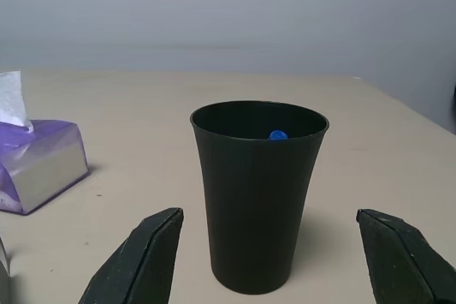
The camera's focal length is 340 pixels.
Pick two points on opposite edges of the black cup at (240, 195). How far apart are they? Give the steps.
True size ≈ 13.1 cm
Endpoints: (218, 280), (265, 101)
Size in the image = √((265 − 218)² + (280 − 101)²) = 185 px
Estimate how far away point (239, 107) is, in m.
0.238
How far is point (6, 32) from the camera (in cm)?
123.8
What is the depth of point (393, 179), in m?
0.400
